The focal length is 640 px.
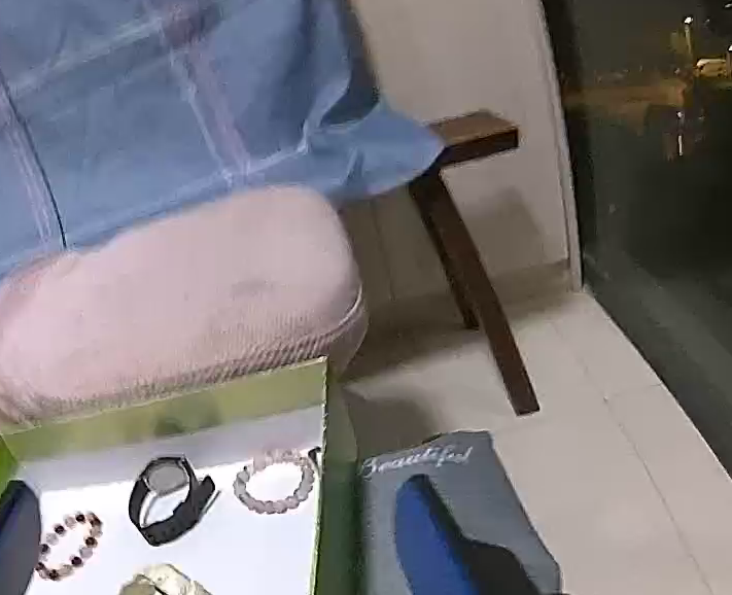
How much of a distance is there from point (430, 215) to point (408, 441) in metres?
0.371

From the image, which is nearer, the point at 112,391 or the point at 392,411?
the point at 112,391

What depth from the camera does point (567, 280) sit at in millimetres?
1291

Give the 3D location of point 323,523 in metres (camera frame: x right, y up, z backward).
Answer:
(-0.017, -0.106, -0.287)

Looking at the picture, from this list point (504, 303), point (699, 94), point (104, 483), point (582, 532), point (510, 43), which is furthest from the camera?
point (504, 303)

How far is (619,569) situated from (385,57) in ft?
2.835

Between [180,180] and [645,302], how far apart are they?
826 millimetres

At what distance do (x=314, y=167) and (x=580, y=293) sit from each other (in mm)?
673

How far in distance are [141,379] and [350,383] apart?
0.784 m

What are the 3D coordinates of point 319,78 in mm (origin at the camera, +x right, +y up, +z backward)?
(-64, 355, -990)

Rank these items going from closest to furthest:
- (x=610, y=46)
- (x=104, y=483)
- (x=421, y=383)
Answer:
(x=104, y=483), (x=610, y=46), (x=421, y=383)

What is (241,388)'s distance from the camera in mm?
407

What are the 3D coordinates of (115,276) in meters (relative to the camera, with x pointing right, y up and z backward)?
(-0.257, 0.023, -0.621)

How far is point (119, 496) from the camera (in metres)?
0.431

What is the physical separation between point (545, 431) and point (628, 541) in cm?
25.9

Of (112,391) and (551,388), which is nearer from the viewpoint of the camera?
(112,391)

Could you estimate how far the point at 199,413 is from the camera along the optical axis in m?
0.415

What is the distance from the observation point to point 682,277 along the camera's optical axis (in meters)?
0.913

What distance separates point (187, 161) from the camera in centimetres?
100.1

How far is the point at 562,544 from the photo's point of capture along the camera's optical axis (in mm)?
792

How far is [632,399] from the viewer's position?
0.999 m

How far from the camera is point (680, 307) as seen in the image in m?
0.936

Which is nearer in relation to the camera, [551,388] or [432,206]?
[432,206]
